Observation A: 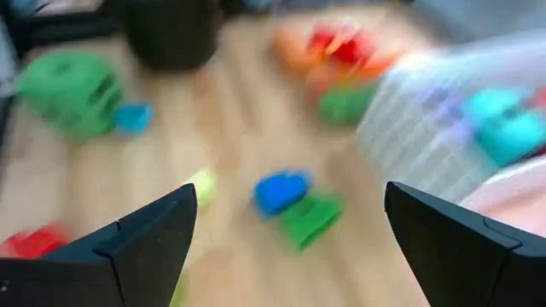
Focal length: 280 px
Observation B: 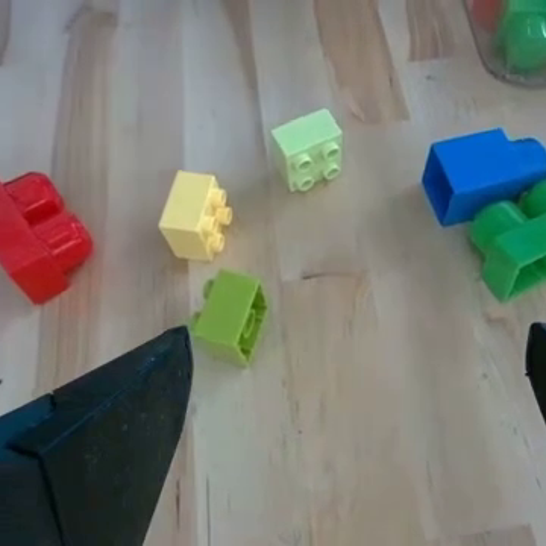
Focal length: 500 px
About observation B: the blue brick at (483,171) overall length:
62 mm
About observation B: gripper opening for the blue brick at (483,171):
36 mm
